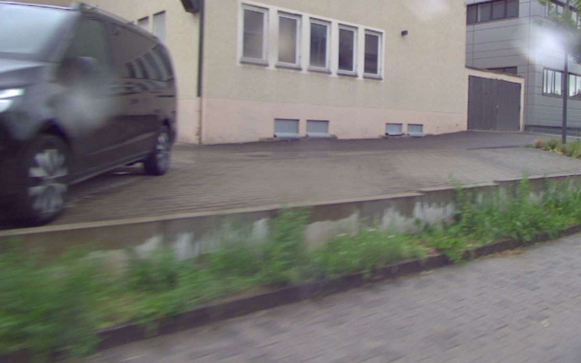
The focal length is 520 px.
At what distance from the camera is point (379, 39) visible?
1816 cm

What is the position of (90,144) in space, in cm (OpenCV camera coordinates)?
(-179, -33, 488)

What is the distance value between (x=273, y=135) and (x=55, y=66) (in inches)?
445

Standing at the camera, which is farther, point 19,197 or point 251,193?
point 251,193

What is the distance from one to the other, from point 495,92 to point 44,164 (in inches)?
869

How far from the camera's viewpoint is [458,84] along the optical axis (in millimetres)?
21010

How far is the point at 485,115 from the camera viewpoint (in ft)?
73.3

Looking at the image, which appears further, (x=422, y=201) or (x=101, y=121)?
(x=422, y=201)

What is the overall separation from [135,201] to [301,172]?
310 centimetres

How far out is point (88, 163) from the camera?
493 cm

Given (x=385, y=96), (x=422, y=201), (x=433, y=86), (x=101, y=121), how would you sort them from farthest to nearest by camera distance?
(x=433, y=86)
(x=385, y=96)
(x=422, y=201)
(x=101, y=121)

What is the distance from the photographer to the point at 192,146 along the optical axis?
46.6 ft

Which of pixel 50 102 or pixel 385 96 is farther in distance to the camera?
pixel 385 96

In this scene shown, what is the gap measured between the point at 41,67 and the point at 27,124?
1.89 feet

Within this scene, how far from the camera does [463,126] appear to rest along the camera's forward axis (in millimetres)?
21513

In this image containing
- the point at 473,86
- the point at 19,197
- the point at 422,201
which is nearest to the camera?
the point at 19,197

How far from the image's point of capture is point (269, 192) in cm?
606

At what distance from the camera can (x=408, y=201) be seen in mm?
5579

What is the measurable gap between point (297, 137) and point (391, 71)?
499 cm

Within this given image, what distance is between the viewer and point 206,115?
46.6 feet

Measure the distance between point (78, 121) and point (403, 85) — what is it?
15945 millimetres

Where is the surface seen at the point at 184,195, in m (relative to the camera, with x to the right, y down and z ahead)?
(-1.10, 0.14, 5.64)

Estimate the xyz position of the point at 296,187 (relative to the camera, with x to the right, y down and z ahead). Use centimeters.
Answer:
(8, 6, 647)
